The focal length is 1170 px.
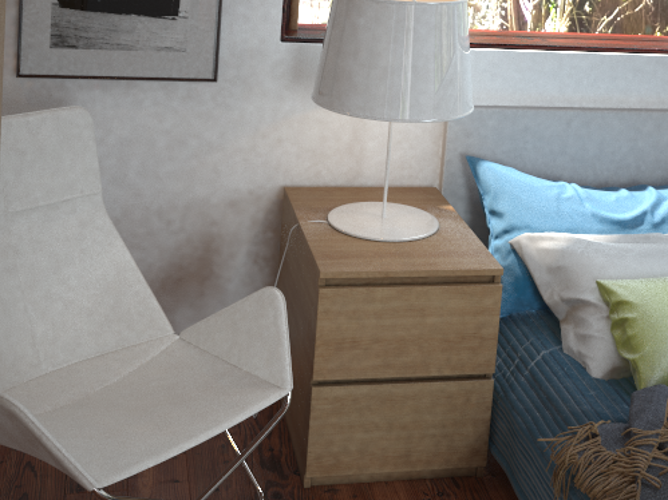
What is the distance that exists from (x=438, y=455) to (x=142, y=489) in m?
0.67

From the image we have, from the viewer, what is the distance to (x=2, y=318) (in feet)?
8.62

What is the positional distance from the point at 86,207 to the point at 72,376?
1.24 feet

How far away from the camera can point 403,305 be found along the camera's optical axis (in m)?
2.73

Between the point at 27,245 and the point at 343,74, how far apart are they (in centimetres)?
79

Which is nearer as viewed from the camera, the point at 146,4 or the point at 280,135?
the point at 146,4

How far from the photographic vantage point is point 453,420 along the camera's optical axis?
2854 millimetres

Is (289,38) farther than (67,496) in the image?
Yes

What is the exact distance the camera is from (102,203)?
2842 mm

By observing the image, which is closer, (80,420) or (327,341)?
(80,420)

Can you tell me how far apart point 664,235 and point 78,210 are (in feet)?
4.70

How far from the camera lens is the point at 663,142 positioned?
3.37 meters

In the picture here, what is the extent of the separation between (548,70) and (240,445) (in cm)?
128

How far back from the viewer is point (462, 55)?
9.04ft

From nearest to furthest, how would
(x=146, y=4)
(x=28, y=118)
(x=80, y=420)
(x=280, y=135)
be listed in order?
(x=80, y=420), (x=28, y=118), (x=146, y=4), (x=280, y=135)

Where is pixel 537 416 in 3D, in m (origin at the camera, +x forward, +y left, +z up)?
(2.72, -0.45, -0.36)

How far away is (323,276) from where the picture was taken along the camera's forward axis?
268 cm

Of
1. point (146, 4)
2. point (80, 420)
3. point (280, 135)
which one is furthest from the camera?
point (280, 135)

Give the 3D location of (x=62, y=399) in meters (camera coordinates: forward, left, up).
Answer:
(2.62, 0.56, -0.29)

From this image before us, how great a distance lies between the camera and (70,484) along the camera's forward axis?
2.83 m

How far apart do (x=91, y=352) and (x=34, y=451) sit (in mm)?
515

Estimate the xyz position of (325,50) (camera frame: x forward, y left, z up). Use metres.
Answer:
(2.79, 0.02, 0.47)

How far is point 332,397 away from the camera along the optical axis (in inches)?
109
